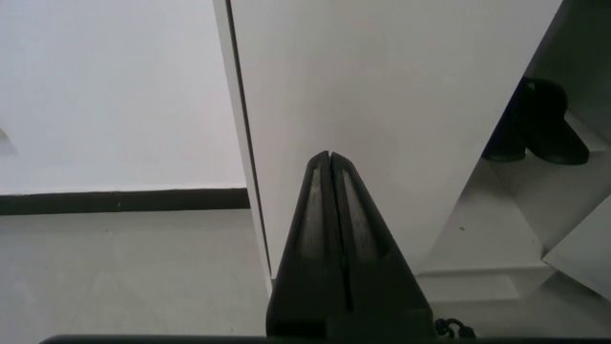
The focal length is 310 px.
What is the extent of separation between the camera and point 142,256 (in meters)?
0.666

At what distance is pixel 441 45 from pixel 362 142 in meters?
0.102

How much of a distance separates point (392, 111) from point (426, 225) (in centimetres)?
18.5

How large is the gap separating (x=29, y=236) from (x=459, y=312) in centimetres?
92.8

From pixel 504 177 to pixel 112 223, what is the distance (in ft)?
2.826

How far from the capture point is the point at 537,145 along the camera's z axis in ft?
1.313

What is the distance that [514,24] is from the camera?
22.4cm

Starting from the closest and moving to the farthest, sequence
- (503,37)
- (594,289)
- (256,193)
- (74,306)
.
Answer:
(503,37)
(256,193)
(594,289)
(74,306)

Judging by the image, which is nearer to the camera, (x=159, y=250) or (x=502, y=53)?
(x=502, y=53)

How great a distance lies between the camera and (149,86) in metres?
0.537

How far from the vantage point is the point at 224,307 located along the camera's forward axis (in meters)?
0.596

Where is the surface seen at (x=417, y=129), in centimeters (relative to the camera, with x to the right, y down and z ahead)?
(10.4, -4.2, 28.6)

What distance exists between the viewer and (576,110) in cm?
46.3

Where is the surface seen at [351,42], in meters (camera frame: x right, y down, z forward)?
(0.035, -0.097, 0.227)

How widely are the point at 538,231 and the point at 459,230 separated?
13.0cm

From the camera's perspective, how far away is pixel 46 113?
22.42 inches

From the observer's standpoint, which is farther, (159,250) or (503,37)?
(159,250)

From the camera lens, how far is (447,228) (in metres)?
0.558

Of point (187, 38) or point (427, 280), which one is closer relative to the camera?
point (187, 38)

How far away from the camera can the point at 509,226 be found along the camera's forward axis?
562mm

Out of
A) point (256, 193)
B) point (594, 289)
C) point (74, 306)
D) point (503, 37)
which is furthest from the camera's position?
point (74, 306)

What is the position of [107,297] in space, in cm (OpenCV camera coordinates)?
(-38.3, 23.8, 60.8)

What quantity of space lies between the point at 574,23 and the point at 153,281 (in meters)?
0.853
